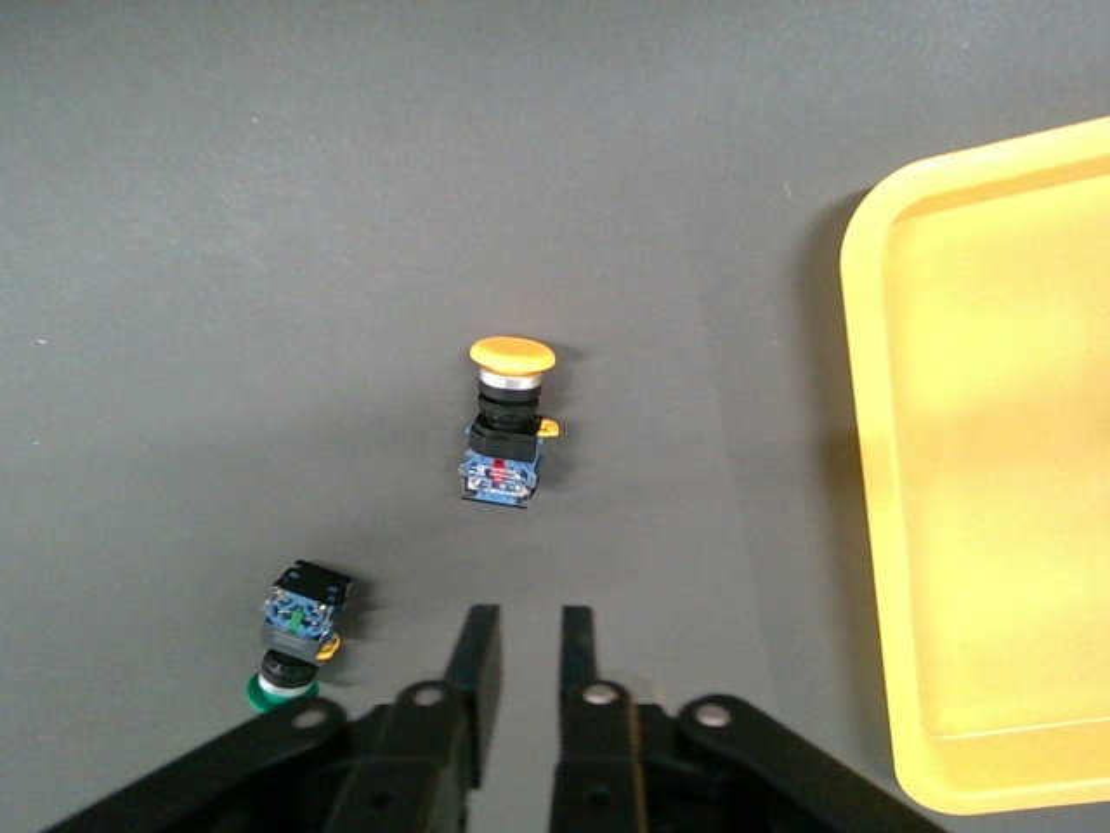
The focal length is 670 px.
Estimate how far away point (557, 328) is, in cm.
32.5
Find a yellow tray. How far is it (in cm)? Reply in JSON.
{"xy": [977, 252], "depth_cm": 29.6}
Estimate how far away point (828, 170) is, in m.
0.293
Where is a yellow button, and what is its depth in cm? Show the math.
Location: (503, 354)
Endpoints: (470, 356), (554, 356)
Size in pixels = 554 − 470 = 84 px
Physical size ≈ 3.9 cm
Distance from the camera = focal length × physical size / size in pixels = 670 × 3.9 / 84 = 31.1 cm
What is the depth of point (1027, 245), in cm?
29.4
